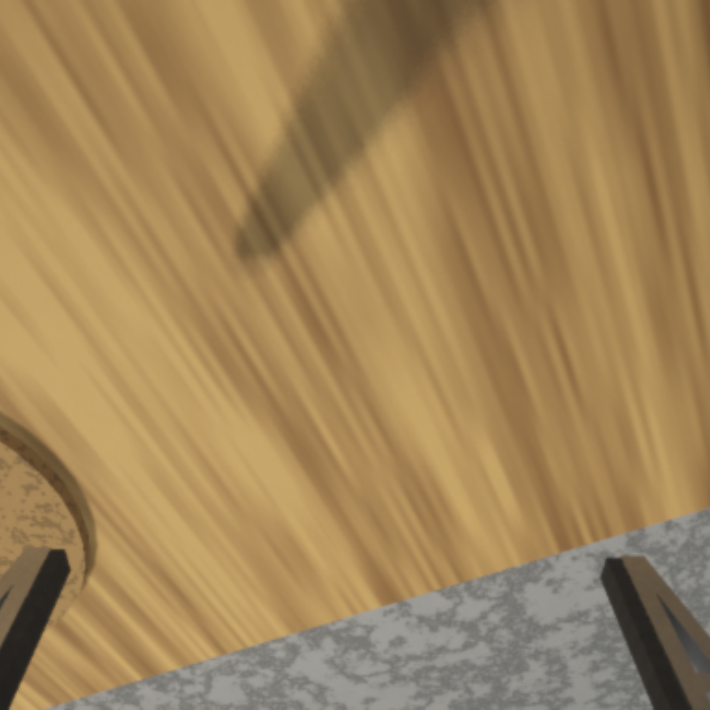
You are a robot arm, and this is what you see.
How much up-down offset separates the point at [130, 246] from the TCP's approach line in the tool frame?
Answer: Up by 36 millimeters.
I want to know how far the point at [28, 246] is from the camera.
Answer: 130 millimeters.
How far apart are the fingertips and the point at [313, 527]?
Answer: 62 millimeters.
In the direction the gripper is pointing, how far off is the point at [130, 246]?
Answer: 47 millimeters.
